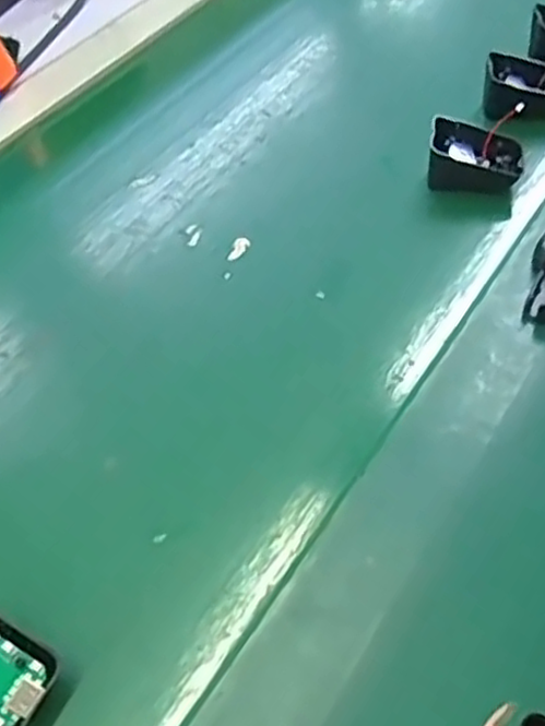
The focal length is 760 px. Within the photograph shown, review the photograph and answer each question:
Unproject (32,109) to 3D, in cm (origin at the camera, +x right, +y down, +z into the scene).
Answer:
(-20.1, -21.7, 66.5)

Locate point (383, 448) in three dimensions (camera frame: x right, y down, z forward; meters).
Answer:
(0.062, 0.045, 0.412)

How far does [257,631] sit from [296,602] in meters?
0.022

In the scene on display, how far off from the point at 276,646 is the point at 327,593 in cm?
3.3

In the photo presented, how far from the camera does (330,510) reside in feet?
1.314

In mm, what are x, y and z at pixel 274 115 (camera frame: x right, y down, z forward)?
(4, -202, 614)

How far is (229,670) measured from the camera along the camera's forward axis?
0.355 m

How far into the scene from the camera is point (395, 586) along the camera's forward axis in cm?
36.7

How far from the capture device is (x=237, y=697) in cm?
34.8

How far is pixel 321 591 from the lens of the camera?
0.371 metres

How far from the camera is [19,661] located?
0.364 meters

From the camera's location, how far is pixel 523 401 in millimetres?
420

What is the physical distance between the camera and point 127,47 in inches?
28.36

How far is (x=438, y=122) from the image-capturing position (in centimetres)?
53.0
